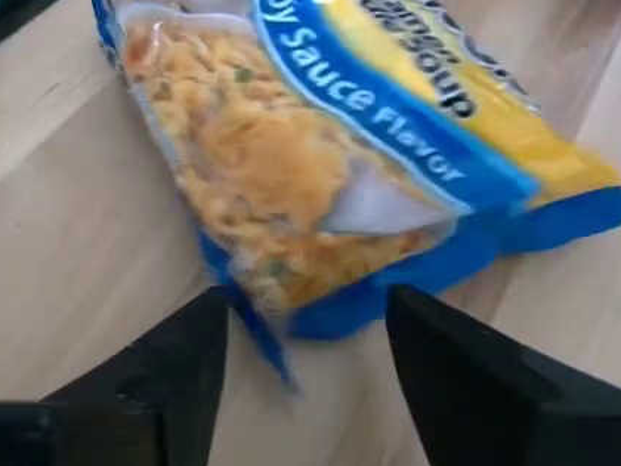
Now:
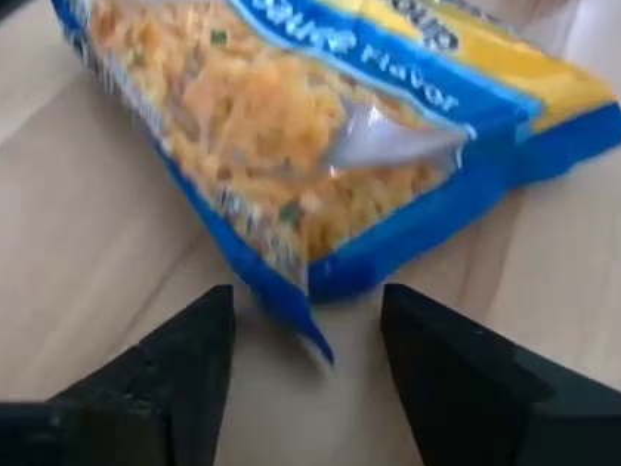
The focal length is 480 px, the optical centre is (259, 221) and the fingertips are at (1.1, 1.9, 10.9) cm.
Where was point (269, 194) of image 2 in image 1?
[264, 246]
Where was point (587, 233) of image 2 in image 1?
[574, 301]
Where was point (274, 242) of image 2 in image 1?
[260, 292]
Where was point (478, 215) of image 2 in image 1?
[468, 275]
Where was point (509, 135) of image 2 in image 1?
[504, 210]
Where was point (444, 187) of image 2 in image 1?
[435, 250]
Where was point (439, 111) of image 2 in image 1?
[439, 182]
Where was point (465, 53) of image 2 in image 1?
[477, 123]
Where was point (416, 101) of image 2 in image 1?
[418, 170]
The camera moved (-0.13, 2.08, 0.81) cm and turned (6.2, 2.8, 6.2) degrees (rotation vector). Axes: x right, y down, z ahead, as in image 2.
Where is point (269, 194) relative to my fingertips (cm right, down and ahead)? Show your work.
Match in image 1: (264, 246)
Lens distortion: small
Without the rotation = (264, 246) rotated by (-6.2, -2.8, -6.2) degrees = (246, 299)
Parallax in y = 299 - 194 = 105 px
Pixels from centre = 299 - 221 = 78 px
Depth = (focal length × move down - pixels from centre × move ahead) / parallax = (480 × 2.08 - 78 × 0.81) / 105 = (998.4 - 63.18) / 105 = 935.22 / 105 = 8.9 cm
Right of the camera = (x - centre x) × depth / focal length = (269 - 259) × 8.9 / 480 = 0.2 cm
Down from the camera = (y - centre y) × depth / focal length = (194 - 221) × 8.9 / 480 = -0.5 cm
Offset = (right, down, depth) - fingertips = (0.2, -0.5, 8.9) - (1.1, 1.9, 10.9) = (-0.9, -2.4, -2.0) cm
If I closed now, would that point be between the fingertips? no
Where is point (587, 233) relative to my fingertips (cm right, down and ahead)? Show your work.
Match in image 1: (574, 301)
Lens distortion: small
Without the rotation = (574, 301) rotated by (-6.2, -2.8, -6.2) degrees = (557, 319)
Parallax in y = 319 - 233 = 86 px
Pixels from centre = 319 - 221 = 98 px
Depth = (focal length × move down - pixels from centre × move ahead) / parallax = (480 × 2.08 - 98 × 0.81) / 86 = (998.4 - 79.38) / 86 = 919.02 / 86 = 10.7 cm
Right of the camera = (x - centre x) × depth / focal length = (587 - 259) × 10.7 / 480 = 7.3 cm
Down from the camera = (y - centre y) × depth / focal length = (233 - 221) × 10.7 / 480 = 0.3 cm
Offset = (right, down, depth) - fingertips = (7.3, 0.3, 10.7) - (1.1, 1.9, 10.9) = (6.2, -1.6, -0.2) cm
If I closed now, would that point be between the fingertips? no
